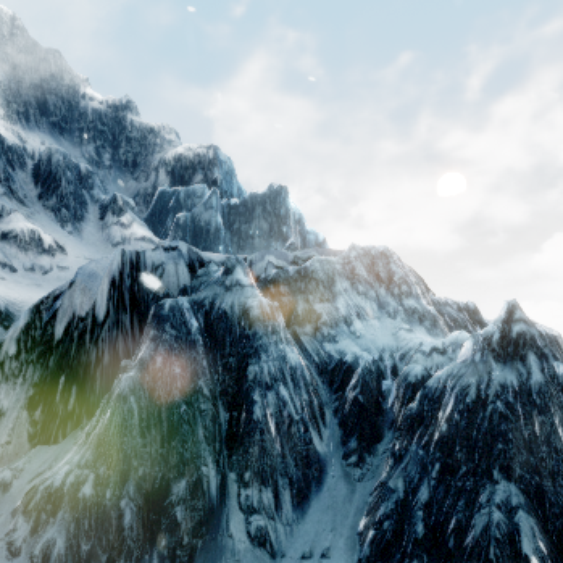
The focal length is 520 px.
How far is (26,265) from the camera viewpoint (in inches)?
640

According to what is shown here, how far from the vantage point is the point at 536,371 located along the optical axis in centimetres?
511

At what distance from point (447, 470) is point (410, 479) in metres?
0.36

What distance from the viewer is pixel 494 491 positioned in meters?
4.36

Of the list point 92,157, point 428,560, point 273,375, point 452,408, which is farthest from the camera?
point 92,157

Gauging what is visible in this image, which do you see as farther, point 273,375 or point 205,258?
point 205,258

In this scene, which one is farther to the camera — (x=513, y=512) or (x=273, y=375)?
(x=273, y=375)

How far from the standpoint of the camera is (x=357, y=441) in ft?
18.7

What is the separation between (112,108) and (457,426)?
35.8 m

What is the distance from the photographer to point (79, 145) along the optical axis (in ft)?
103

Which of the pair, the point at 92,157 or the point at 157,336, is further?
the point at 92,157

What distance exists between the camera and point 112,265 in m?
7.11

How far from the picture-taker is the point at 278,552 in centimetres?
469

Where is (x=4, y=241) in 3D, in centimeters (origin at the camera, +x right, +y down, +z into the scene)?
(-930, -132, 1663)

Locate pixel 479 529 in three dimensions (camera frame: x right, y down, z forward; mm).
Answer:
(1583, 2014, 4147)

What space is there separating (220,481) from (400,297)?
14.5 feet

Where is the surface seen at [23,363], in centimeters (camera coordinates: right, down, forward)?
(-368, 118, 692)

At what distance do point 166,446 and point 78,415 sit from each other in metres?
1.61

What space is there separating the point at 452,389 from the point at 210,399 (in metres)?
2.58

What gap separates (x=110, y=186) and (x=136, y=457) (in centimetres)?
2714

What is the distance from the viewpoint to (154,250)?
798 cm

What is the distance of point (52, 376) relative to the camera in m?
6.63

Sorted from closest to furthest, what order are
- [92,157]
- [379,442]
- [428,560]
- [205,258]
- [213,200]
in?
1. [428,560]
2. [379,442]
3. [205,258]
4. [213,200]
5. [92,157]
